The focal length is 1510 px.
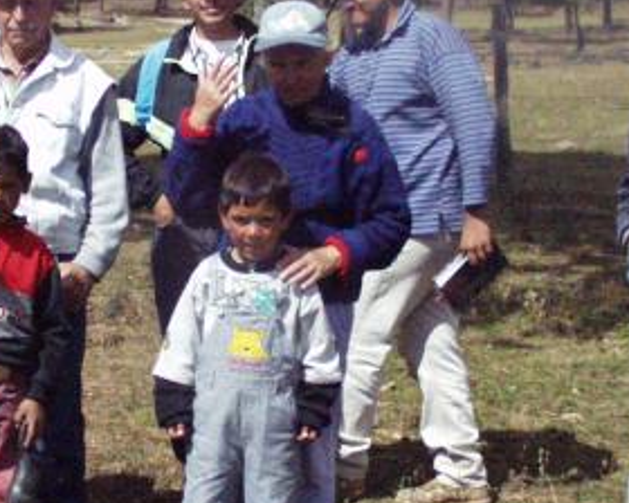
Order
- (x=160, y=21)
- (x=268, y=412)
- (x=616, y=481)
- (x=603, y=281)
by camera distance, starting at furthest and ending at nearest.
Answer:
(x=160, y=21) > (x=603, y=281) > (x=616, y=481) > (x=268, y=412)

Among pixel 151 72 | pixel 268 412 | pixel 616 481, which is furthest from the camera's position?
pixel 616 481

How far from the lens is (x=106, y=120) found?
4820 millimetres

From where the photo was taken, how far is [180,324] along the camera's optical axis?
4.37m

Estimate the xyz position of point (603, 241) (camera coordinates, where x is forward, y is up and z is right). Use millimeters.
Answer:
(11905, 77, 2234)

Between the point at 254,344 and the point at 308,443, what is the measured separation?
1.20ft

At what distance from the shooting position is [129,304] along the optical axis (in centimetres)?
960

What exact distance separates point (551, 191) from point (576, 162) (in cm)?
245

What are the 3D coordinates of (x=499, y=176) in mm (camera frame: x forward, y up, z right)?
(15331, 753, 1852)

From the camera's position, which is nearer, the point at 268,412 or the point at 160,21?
the point at 268,412

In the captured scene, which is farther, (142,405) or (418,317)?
(142,405)

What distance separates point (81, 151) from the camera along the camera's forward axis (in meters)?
4.81

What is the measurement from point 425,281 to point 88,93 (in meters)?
1.65

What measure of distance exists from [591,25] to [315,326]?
49.6 meters

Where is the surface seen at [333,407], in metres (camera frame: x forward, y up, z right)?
(4.43, -0.46, 0.06)

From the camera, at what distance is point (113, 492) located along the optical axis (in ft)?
19.6

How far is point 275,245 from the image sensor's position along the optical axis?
171 inches

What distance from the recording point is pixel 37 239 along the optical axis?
176 inches

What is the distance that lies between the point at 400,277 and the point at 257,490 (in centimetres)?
158

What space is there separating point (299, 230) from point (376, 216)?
237 mm

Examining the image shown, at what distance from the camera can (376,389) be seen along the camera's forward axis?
228 inches

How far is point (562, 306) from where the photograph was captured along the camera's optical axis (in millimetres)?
9599

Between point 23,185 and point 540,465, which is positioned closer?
point 23,185
